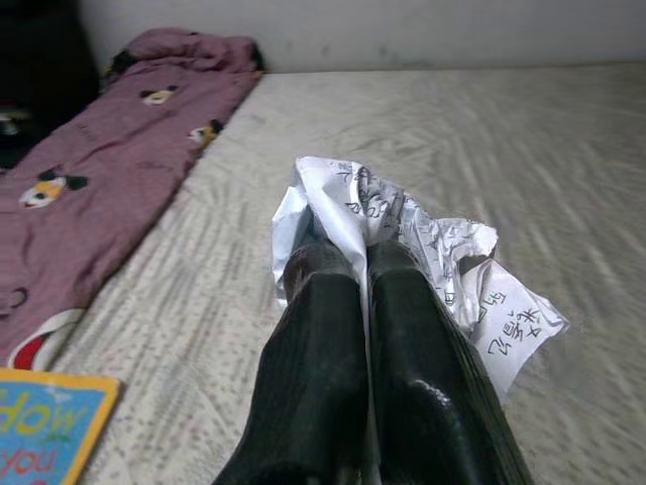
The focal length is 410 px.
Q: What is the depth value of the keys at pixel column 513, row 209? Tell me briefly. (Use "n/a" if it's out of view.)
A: n/a
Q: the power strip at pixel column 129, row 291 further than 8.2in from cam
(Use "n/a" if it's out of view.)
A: n/a
